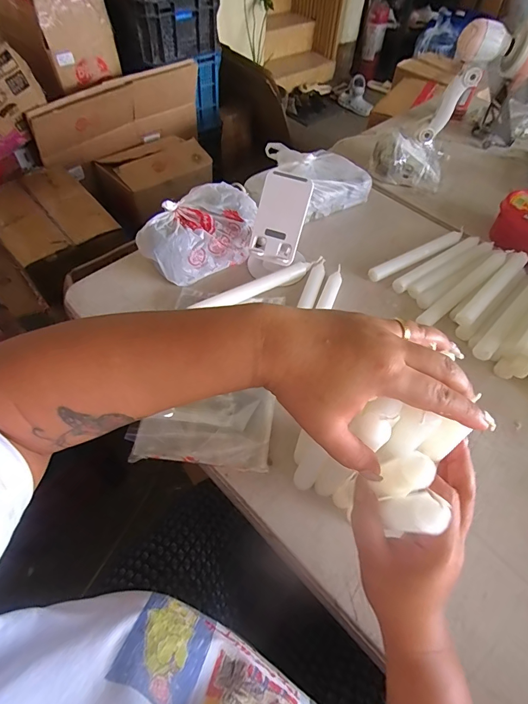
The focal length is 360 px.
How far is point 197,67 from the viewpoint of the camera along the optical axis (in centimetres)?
163.2

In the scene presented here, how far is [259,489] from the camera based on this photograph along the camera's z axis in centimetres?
40.2

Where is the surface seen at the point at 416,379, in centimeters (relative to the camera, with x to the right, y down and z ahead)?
(9.1, 1.7, 21.6)

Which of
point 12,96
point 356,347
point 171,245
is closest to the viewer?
point 356,347

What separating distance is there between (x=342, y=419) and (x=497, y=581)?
301 millimetres

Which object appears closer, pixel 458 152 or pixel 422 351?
pixel 422 351

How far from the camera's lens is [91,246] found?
1138 millimetres

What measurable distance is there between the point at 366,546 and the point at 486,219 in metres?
0.675

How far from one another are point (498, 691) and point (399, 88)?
1.790 metres

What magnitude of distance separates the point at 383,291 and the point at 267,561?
0.447 metres

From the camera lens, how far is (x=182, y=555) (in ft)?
1.640

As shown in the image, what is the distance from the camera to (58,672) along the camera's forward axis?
195 millimetres

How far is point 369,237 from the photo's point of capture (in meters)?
0.657

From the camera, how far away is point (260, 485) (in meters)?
0.403

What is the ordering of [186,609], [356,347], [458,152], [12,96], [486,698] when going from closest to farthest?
[356,347] < [186,609] < [486,698] < [458,152] < [12,96]

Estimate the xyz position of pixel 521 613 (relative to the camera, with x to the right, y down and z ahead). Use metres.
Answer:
(0.247, 0.250, 0.350)

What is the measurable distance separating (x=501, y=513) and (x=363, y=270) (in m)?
0.381

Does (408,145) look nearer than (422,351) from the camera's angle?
No

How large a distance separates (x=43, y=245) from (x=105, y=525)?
0.928m

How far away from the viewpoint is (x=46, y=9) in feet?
4.597

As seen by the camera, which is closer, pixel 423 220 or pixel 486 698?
pixel 486 698

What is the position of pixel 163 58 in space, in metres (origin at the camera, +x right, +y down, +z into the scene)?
(-0.424, -1.242, 1.541)

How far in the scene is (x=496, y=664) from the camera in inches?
12.71
